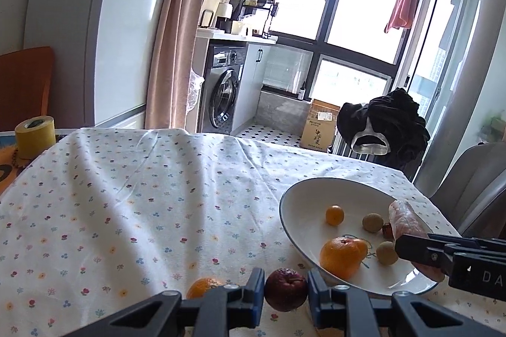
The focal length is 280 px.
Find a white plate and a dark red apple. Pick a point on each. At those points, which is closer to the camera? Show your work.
White plate: at (298, 206), depth ≈ 33.0 cm
Dark red apple: at (286, 289), depth ≈ 12.8 cm
Compare the depths: 12.8 < 33.0
Closer: dark red apple
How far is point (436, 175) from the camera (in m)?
1.253
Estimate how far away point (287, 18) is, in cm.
236.2
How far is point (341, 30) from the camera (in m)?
2.287
